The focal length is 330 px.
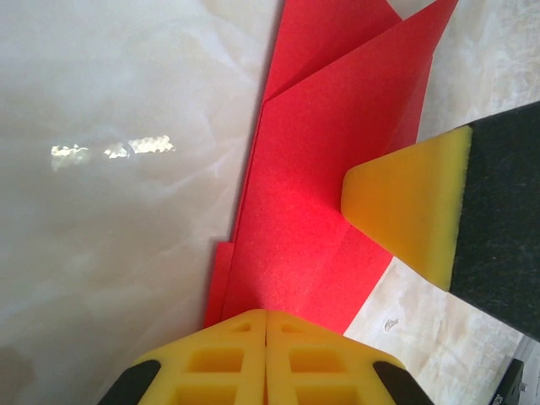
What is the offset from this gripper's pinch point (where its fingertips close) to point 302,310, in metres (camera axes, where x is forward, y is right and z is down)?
(0.016, 0.012, 0.000)

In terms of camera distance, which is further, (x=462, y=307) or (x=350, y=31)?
(x=462, y=307)

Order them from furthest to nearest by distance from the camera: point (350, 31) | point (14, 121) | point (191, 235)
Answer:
point (350, 31)
point (191, 235)
point (14, 121)

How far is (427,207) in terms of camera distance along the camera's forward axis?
6.6 centimetres

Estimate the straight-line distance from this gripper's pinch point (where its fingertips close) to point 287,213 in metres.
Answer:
0.03

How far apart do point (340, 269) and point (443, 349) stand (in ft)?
0.51

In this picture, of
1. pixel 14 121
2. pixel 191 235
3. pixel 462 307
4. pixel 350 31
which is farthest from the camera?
pixel 462 307

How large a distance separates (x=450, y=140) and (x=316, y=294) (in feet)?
0.23

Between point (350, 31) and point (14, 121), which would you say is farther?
point (350, 31)

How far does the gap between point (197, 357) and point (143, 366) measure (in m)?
0.01

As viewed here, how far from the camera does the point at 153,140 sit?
0.07 m

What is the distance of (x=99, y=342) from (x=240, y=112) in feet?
0.21

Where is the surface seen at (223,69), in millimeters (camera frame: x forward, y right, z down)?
(81, -10, -33)

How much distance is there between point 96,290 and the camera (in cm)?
6.9

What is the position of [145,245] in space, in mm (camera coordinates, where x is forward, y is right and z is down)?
(74, -27, 9)

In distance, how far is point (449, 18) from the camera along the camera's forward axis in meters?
0.15

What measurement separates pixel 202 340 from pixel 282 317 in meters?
0.02

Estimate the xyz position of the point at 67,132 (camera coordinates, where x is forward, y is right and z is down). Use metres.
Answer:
(0.061, -0.036, -0.013)

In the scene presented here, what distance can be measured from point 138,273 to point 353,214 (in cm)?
6.4

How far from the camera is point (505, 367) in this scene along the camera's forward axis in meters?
0.38

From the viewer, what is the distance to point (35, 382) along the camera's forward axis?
0.06 meters

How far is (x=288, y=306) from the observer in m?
0.10

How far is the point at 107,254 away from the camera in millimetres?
69

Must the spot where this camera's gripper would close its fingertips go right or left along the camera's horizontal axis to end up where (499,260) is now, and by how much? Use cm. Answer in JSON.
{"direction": "right", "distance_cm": 3.9}

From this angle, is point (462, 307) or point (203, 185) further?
point (462, 307)

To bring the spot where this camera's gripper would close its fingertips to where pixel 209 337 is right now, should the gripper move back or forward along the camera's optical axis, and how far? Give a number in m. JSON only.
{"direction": "back", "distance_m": 0.020}

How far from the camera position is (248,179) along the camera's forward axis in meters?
0.09
